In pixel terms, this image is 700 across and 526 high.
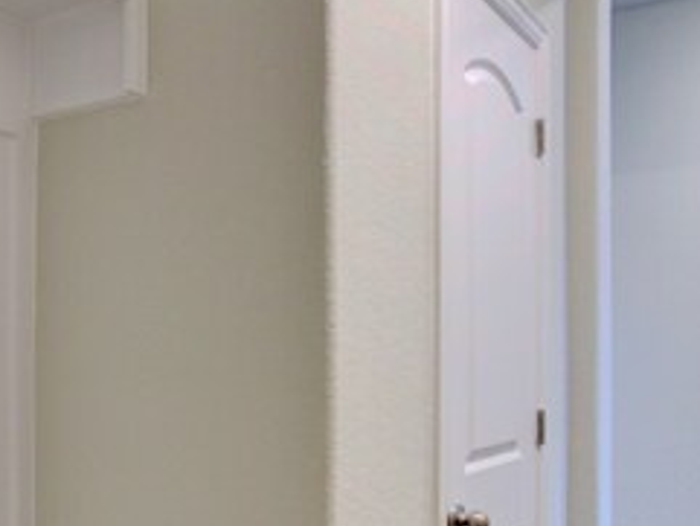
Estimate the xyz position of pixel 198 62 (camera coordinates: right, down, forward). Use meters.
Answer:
(-0.27, -0.34, 1.51)

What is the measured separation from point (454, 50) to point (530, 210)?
577 mm

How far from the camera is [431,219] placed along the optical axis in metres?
1.67

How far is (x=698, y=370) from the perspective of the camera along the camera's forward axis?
3.58 meters

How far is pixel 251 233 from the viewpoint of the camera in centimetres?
141

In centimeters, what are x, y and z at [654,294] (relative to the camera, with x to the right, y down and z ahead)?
(125, 16, 370)

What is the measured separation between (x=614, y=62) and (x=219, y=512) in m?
3.12

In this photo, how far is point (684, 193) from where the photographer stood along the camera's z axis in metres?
3.69

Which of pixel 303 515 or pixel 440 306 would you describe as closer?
pixel 303 515

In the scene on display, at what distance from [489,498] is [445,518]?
0.93ft

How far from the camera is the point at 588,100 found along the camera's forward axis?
260 centimetres

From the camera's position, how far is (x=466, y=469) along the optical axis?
5.82ft

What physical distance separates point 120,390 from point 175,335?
172mm

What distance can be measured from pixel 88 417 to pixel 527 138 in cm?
133

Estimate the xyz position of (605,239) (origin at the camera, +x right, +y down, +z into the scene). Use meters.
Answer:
(0.73, -0.05, 2.59)

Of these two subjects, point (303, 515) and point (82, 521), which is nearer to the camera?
point (303, 515)

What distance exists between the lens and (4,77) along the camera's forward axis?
1642 millimetres

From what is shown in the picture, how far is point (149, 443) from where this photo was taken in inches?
58.1

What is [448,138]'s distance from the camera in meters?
1.77

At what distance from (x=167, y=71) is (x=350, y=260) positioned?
50 centimetres
